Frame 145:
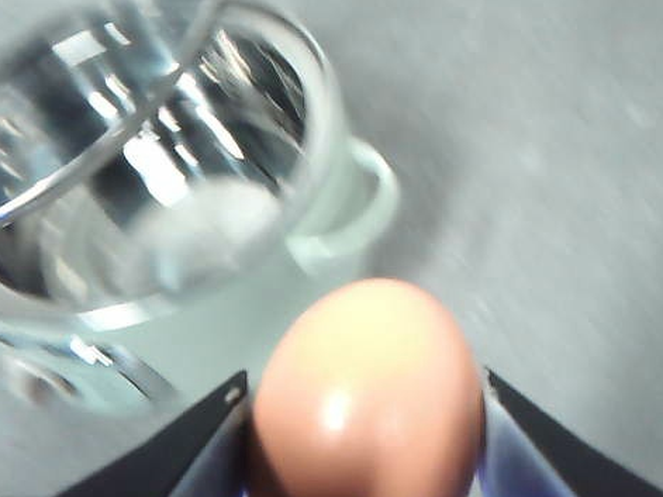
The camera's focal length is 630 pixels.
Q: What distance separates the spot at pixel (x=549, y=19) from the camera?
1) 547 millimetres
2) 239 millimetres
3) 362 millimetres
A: 1
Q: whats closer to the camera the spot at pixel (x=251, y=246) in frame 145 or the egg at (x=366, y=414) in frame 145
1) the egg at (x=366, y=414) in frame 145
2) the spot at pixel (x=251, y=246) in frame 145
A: 1
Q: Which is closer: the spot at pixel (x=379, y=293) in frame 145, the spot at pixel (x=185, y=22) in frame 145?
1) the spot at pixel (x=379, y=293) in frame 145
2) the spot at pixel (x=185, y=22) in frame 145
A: 1
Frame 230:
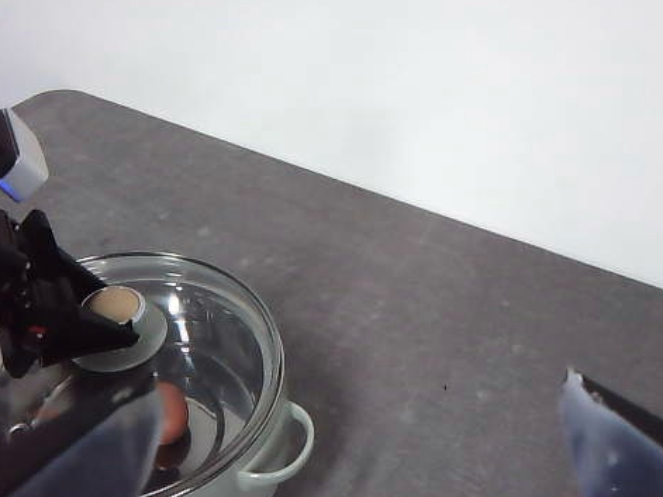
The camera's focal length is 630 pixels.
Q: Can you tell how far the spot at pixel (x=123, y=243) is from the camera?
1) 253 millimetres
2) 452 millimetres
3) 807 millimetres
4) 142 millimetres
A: 3
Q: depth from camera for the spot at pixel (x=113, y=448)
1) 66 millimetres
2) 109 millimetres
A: 2
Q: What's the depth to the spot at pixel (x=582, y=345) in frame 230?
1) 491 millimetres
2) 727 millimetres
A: 2
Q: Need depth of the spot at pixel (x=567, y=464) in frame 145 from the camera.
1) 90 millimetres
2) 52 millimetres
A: 1
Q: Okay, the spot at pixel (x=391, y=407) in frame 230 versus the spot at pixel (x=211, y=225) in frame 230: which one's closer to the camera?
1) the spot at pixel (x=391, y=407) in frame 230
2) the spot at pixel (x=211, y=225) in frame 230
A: 1
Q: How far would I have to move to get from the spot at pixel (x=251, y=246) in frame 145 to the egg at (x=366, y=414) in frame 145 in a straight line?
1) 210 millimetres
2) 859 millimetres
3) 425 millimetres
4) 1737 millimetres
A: 1
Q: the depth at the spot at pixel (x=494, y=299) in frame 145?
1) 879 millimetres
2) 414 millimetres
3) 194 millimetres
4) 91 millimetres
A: 2
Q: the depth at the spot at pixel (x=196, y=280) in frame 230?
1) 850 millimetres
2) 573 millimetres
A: 2
